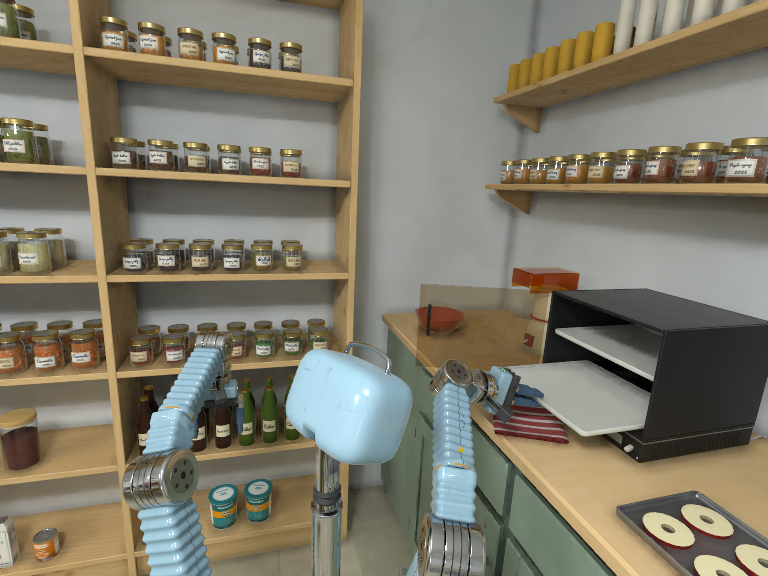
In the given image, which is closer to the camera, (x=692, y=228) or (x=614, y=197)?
(x=692, y=228)

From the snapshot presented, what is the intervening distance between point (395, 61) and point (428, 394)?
1.283 metres

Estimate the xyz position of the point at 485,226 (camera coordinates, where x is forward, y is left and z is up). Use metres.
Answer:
(1.957, -0.468, 0.283)

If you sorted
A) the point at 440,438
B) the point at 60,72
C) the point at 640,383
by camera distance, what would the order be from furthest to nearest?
the point at 60,72, the point at 640,383, the point at 440,438

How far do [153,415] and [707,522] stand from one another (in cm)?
101.5

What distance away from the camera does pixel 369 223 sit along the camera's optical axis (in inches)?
70.91

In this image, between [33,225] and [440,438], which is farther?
[33,225]

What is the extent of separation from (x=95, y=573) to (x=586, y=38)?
243.6cm

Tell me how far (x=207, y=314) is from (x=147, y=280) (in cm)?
38.5

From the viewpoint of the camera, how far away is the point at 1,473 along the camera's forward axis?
1381 mm

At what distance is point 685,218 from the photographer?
1187 mm

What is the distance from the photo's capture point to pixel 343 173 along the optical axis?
156.9cm

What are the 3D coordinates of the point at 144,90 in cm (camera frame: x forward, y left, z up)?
(147.1, 83.0, 68.4)

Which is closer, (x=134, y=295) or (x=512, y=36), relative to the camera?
(x=134, y=295)

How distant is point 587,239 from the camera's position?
1.542 metres

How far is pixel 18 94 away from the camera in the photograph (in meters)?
1.378

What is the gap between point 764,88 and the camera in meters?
0.997

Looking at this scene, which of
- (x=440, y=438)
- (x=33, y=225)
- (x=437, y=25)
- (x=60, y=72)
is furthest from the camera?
(x=437, y=25)

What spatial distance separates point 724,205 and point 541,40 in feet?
3.564

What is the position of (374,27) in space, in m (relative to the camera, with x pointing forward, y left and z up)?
(1.631, 0.036, 1.001)

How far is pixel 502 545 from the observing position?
1.017 meters

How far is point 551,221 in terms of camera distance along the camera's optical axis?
1.729 m

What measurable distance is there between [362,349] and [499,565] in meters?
1.050
